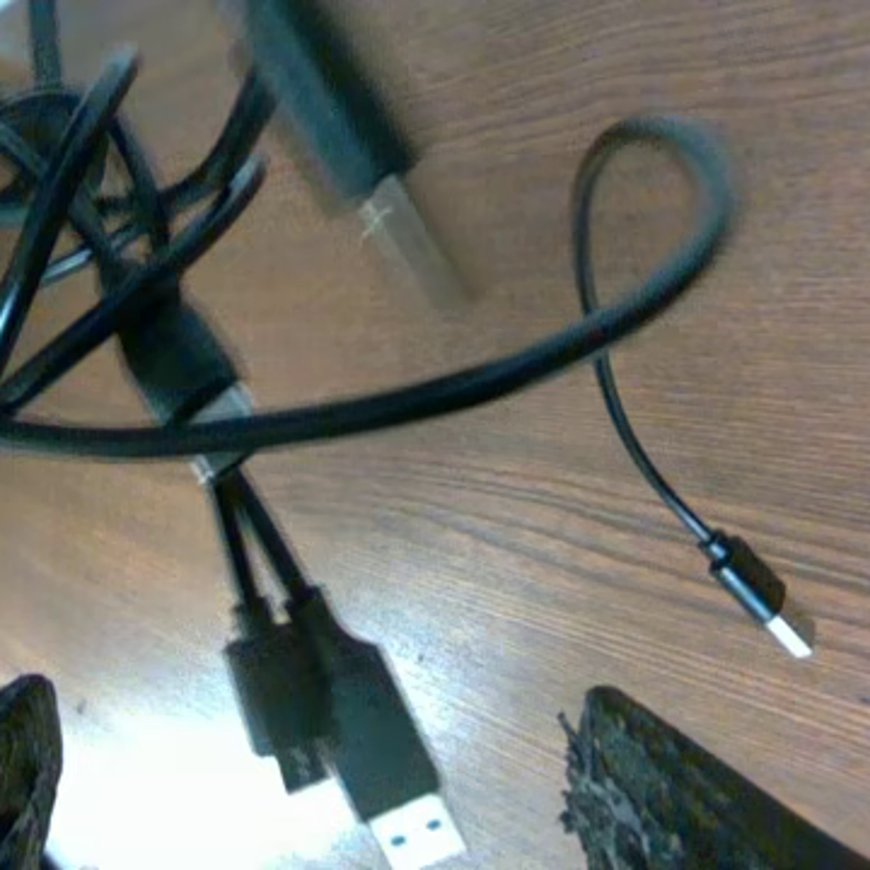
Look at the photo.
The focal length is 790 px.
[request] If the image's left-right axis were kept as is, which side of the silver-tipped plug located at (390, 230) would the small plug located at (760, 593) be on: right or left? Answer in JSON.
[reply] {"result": "right"}
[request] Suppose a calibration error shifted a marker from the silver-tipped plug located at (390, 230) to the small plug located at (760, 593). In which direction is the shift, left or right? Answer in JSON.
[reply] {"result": "right"}
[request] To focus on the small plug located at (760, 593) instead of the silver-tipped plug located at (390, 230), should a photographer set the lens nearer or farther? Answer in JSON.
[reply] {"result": "nearer"}
